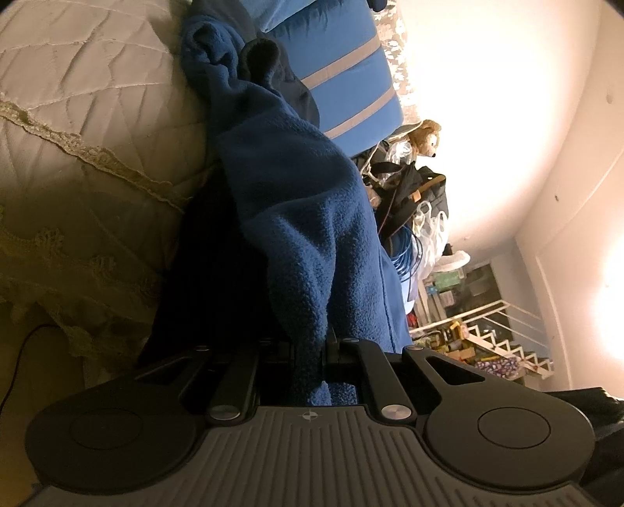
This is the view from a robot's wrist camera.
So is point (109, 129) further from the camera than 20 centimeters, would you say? Nope.
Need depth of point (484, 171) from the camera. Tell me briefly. It's 166.9 centimeters away.
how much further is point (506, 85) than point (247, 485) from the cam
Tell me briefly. Roughly 97.7 centimeters farther from the camera.
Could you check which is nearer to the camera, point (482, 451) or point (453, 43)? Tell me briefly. Point (482, 451) is nearer.
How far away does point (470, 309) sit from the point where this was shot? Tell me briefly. Estimated at 334.4 centimeters.
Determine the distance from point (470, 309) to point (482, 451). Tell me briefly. Roughly 394.7 centimeters.
